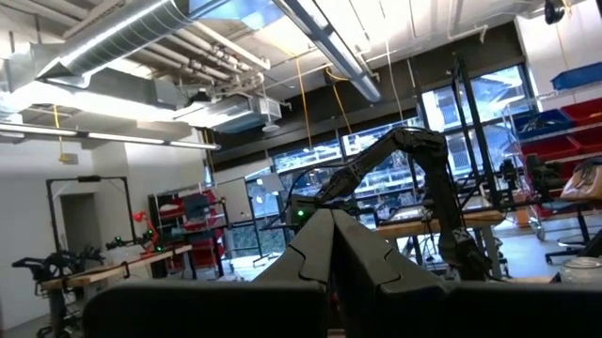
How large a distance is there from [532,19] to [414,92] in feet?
5.626

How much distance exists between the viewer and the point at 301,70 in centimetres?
471.3

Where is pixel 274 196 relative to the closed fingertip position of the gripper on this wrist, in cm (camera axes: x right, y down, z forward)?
(-50.7, 39.5, 495.4)

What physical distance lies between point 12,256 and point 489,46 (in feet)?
22.662

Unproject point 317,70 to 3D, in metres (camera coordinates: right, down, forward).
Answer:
(0.209, -1.594, 4.805)

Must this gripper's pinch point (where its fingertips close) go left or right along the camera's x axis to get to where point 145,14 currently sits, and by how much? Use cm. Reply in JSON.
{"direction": "left", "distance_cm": 114.9}

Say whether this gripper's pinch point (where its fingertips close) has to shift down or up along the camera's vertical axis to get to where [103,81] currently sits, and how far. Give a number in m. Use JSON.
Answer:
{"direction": "up", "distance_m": 1.021}

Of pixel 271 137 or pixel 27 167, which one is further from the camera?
pixel 271 137

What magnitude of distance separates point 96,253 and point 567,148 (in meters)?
5.227

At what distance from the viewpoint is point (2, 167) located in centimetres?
379.5

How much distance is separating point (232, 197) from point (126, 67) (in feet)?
8.171

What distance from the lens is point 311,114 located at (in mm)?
5262

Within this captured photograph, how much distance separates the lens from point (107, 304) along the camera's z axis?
0.035m

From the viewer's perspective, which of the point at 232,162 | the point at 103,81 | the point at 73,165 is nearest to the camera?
the point at 103,81

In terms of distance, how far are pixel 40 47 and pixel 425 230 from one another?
3603mm

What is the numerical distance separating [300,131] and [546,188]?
3.897 m

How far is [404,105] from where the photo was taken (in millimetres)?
4740

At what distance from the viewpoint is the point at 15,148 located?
3952 mm

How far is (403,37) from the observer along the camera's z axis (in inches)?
165.00

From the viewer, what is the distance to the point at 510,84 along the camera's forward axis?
14.095 feet

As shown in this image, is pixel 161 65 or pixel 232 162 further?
pixel 232 162

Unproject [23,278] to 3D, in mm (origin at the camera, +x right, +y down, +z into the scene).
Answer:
(-3497, 1333, 3767)

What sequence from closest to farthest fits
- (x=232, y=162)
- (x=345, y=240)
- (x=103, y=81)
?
(x=345, y=240)
(x=103, y=81)
(x=232, y=162)

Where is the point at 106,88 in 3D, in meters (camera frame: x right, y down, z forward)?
(-2.181, -0.919, 3.335)

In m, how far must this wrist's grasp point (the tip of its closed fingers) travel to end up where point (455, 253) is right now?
0.688

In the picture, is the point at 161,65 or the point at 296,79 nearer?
the point at 161,65

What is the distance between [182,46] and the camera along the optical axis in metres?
3.530
